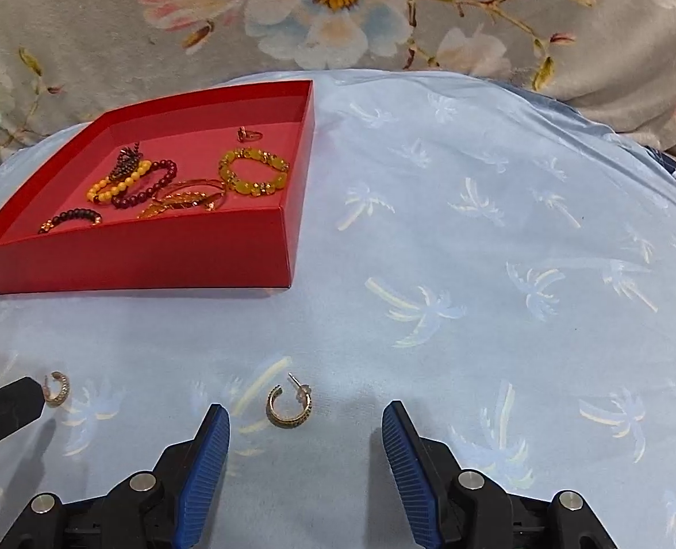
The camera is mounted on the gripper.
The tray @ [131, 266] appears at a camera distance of 17 centimetres.
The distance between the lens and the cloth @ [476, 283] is 18 centimetres.
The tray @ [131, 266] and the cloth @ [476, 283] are 18 centimetres apart.
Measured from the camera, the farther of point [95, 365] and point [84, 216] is point [84, 216].
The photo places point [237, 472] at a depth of 11 centimetres.
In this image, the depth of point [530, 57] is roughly 42 centimetres.
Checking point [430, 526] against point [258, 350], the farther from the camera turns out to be point [258, 350].
